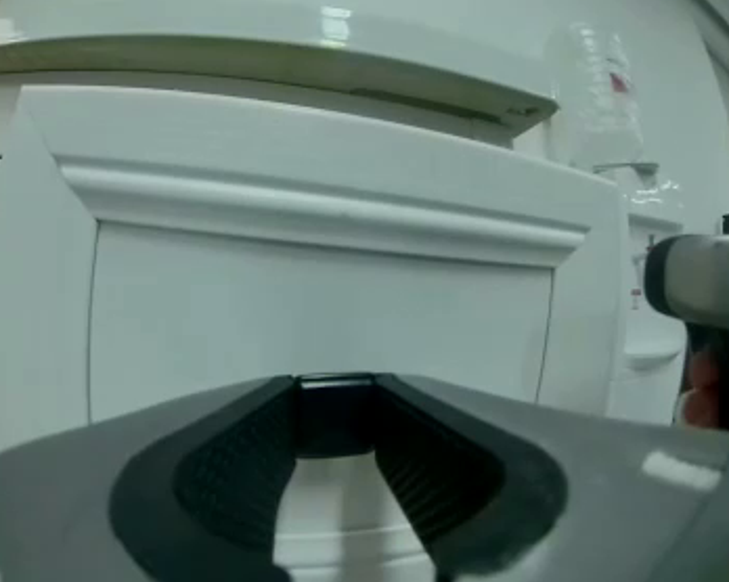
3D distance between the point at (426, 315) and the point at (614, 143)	0.83 m
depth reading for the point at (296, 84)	0.23 m
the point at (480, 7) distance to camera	0.74 m
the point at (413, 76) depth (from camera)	0.22 m
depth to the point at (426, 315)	0.13 m
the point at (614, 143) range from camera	0.61 m
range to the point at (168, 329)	0.11 m
